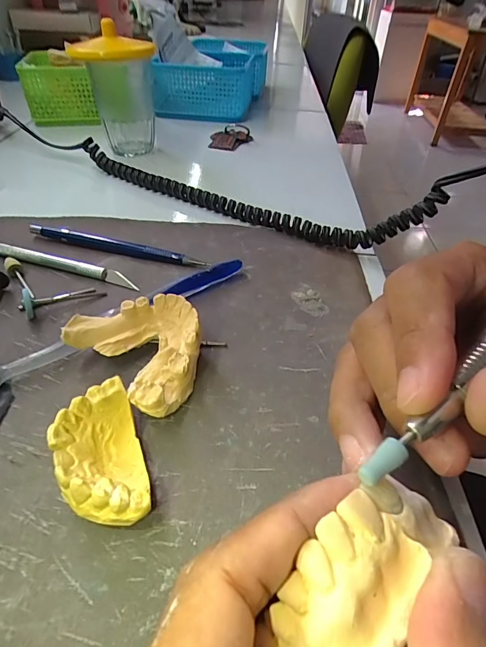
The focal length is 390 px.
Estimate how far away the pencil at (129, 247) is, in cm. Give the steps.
Edges: (29, 228), (206, 265)
Physical span parallel to the image plane: about 13.0 cm
Span in the image = sqrt((206 - 29)^2 + (265 - 228)^2) = 181 px
Depth = focal length * physical span / span in the image = 390 * 13.0 / 181 = 28.0 cm
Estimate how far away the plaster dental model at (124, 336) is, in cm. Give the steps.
Edges: (61, 339), (201, 339)
Physical span parallel to the image plane: about 7.1 cm
Span in the image = 201 - 61 = 140 px
Depth = focal length * physical span / span in the image = 390 * 7.1 / 140 = 19.8 cm
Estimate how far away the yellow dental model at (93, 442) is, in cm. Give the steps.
Edges: (90, 387), (125, 527)
Physical span parallel to the image plane: about 5.7 cm
Span in the image = sqrt((125 - 90)^2 + (527 - 387)^2) = 144 px
Depth = focal length * physical span / span in the image = 390 * 5.7 / 144 = 15.4 cm
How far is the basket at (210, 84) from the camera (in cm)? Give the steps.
Edges: (152, 79), (265, 79)
Physical span parallel to the image plane: about 17.3 cm
Span in the image = 265 - 152 = 113 px
Depth = focal length * physical span / span in the image = 390 * 17.3 / 113 = 59.7 cm
